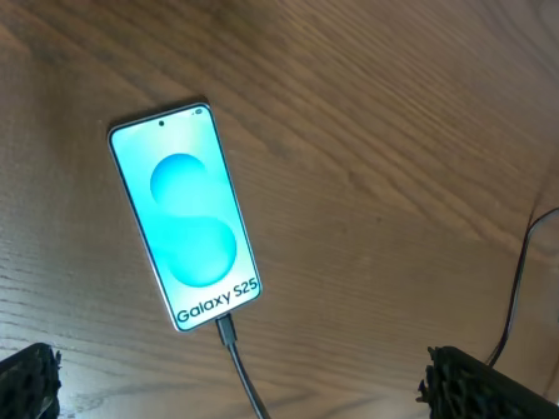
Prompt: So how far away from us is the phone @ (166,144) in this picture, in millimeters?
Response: The estimated depth of the phone @ (166,144) from the camera is 257 millimeters.

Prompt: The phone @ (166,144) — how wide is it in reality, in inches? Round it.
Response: The real width of the phone @ (166,144) is roughly 3 inches.

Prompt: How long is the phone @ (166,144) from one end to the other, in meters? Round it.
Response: Along its longest axis, the phone @ (166,144) measures 0.14 meters.

